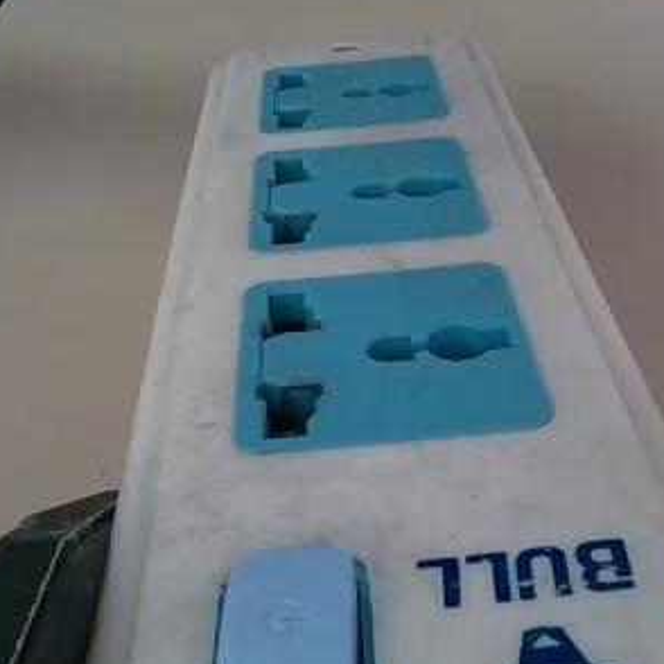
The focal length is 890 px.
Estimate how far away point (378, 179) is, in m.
0.13
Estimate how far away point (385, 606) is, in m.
0.07
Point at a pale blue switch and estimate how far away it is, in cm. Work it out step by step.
Position in the image: (283, 651)
Edges: (217, 651), (357, 651)
Size in pixels = 357 - 217 = 140 px
True size ~ 1.0 cm
Distance from the camera = focal length * true size / size in pixels = 890 * 1.0 / 140 = 6.4 cm
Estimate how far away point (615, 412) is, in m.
0.09
